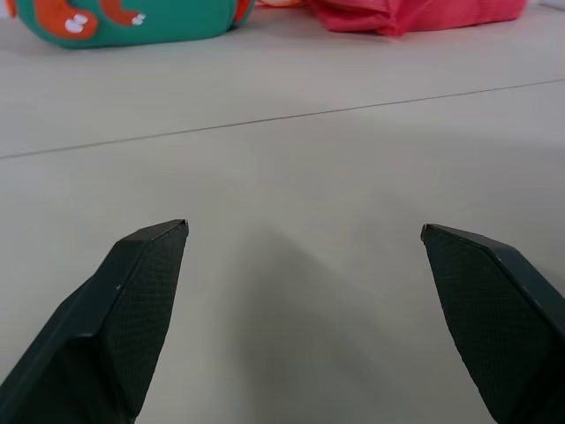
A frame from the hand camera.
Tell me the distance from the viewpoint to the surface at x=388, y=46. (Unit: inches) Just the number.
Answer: 13.0
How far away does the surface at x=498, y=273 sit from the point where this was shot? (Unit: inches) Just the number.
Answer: 2.7
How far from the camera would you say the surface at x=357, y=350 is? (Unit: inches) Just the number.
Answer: 4.0
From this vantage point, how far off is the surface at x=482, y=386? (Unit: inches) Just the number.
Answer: 2.8
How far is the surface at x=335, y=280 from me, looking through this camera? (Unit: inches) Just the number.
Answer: 4.9
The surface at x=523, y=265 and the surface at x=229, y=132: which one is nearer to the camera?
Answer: surface at x=523, y=265
